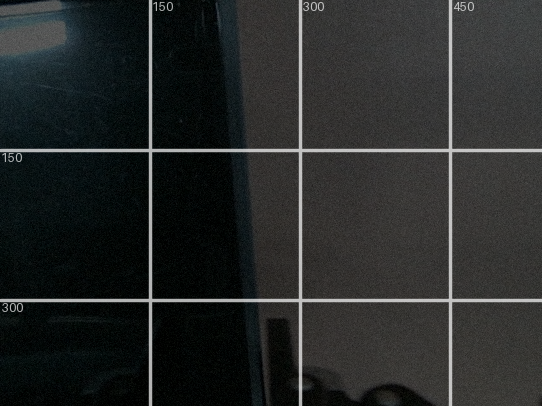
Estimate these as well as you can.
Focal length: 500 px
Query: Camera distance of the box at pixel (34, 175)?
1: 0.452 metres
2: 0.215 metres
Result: 2
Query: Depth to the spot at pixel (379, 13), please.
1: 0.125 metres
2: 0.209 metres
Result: 2
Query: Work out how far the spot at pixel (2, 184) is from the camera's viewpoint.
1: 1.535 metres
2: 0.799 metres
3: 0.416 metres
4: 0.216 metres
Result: 4
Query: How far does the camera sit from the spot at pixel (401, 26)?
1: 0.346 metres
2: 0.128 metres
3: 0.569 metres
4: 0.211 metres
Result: 4
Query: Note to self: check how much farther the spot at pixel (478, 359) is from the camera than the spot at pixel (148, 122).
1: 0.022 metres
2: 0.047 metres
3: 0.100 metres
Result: 2
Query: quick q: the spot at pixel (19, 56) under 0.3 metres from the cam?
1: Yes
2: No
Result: 1
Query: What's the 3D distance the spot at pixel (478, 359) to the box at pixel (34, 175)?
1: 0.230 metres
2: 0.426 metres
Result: 1
